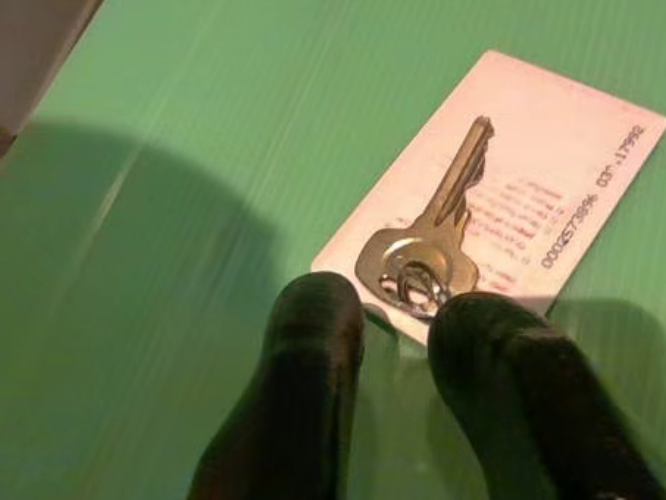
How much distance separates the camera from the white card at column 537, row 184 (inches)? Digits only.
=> 5.2
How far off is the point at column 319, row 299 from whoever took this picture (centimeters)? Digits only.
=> 9.4
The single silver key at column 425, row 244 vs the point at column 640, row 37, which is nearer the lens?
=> single silver key at column 425, row 244
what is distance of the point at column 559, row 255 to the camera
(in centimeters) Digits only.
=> 12.3
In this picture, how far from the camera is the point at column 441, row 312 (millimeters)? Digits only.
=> 114
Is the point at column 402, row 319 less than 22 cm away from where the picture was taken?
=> yes
